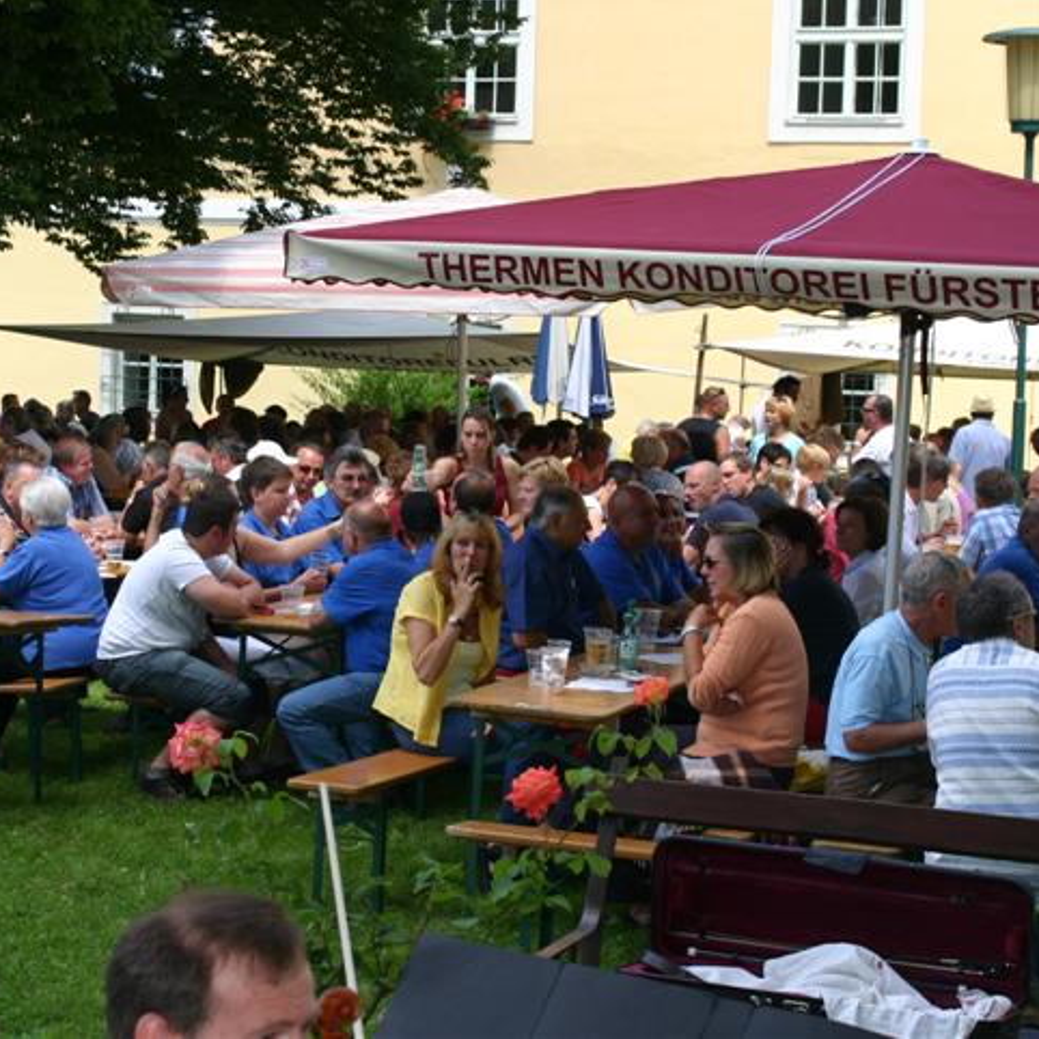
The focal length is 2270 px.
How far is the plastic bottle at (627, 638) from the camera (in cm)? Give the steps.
Endpoints: (630, 604), (628, 672)
True span ≈ 25.3 cm
Apparent span = √((630 − 628)² + (672 − 604)²) = 68 px
Depth = focal length × true span / apparent span = 2270 × 25.3 / 68 = 844.6 cm
